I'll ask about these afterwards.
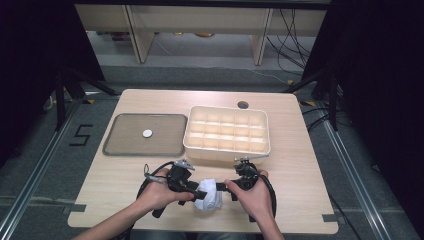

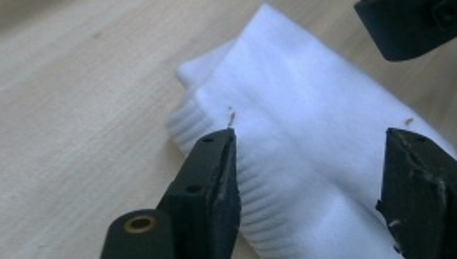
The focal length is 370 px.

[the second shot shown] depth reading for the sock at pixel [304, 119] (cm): 11.9
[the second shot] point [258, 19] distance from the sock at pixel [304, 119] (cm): 3.8
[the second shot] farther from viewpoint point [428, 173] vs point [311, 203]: point [311, 203]
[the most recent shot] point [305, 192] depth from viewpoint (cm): 11.5
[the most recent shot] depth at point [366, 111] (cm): 11.9
